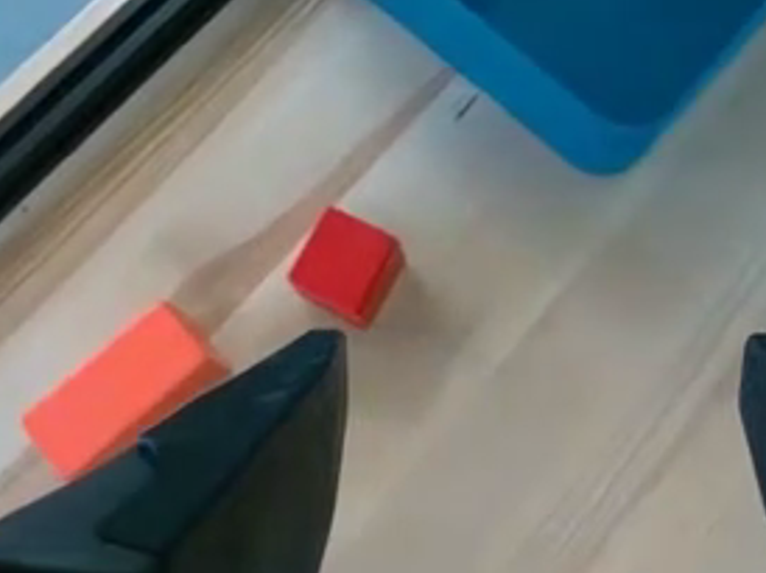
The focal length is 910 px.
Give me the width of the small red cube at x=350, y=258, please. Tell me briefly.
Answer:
The estimated width of the small red cube at x=350, y=258 is 3.2 centimetres.
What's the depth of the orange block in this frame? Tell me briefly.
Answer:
Measured from the camera, the orange block is 30.0 centimetres away.
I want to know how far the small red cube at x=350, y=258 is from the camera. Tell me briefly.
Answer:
From the viewpoint of this photo, the small red cube at x=350, y=258 is 31.3 centimetres away.
